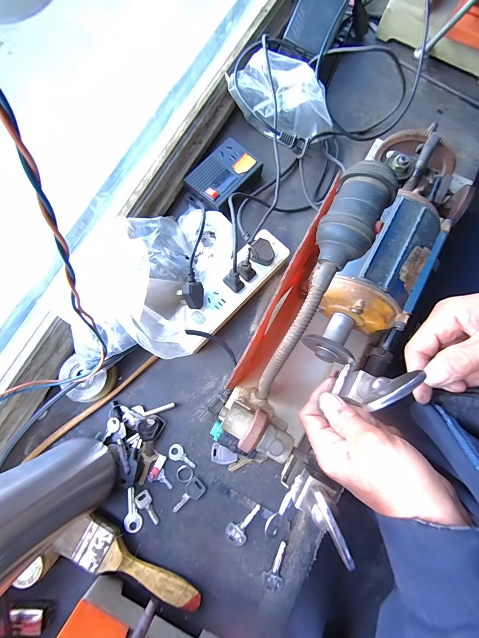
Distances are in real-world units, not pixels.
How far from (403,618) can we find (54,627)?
368mm

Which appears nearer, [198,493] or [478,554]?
[478,554]

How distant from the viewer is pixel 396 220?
0.270m

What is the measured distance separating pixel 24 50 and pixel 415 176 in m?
2.253

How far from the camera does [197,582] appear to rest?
342 mm

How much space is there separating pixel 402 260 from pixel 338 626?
124.4 cm

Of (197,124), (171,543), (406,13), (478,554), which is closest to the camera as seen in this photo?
(478,554)

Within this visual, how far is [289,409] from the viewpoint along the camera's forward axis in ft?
1.145

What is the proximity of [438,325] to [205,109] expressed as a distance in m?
0.404

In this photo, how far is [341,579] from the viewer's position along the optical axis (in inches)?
39.56

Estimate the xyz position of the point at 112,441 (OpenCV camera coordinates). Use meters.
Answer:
(-0.159, 0.153, 0.373)

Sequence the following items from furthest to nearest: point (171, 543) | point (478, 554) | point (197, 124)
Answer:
point (197, 124), point (171, 543), point (478, 554)

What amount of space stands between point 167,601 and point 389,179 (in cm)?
45.5

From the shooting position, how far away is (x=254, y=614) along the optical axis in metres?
0.335

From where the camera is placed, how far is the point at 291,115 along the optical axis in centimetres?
42.8

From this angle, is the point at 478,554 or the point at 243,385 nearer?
the point at 478,554

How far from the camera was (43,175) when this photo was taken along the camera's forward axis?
199.6 centimetres

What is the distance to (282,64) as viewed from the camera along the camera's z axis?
41.8cm

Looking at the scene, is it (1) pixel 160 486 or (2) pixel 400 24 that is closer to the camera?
(1) pixel 160 486

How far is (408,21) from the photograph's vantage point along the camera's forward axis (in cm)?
46.1

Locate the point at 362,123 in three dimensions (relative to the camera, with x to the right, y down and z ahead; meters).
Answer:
(0.198, -0.315, 0.480)

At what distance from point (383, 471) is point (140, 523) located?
298 mm

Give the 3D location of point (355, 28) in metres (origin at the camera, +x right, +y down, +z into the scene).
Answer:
(0.191, -0.477, 0.490)
